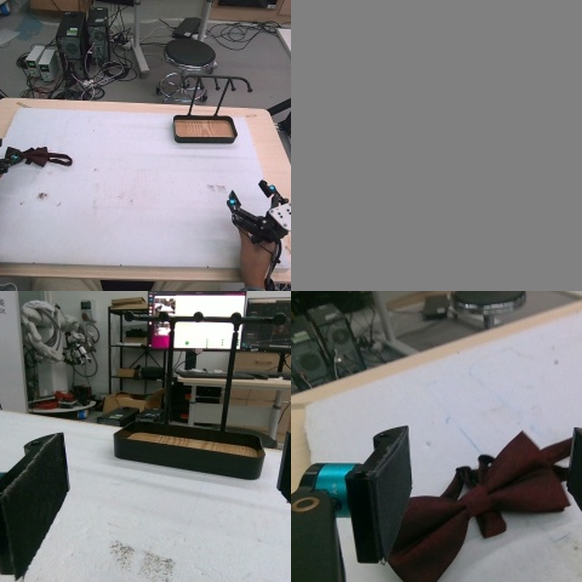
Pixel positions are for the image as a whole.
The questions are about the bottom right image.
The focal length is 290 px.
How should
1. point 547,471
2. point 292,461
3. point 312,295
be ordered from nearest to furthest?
point 547,471 → point 292,461 → point 312,295

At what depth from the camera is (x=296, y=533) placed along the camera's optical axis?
6.1 centimetres

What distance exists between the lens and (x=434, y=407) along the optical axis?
29.2 cm

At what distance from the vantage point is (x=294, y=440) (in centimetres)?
32.4

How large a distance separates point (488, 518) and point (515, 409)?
0.404 feet

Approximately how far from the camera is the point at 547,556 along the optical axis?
0.166 metres

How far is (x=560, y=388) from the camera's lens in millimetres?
280

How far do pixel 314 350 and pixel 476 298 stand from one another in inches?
29.17

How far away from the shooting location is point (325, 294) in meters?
2.057

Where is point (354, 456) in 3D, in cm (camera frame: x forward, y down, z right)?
(26.0, 1.8, -7.2)

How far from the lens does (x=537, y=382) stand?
0.295 metres

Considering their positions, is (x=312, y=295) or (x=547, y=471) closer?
(x=547, y=471)

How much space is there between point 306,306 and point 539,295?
176.3 cm

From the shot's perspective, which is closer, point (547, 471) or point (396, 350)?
point (547, 471)

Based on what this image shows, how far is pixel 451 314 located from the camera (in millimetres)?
2099

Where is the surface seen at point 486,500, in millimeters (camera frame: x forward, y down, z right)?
(179, 40, 32)

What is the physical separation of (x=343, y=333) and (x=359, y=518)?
5.049 feet
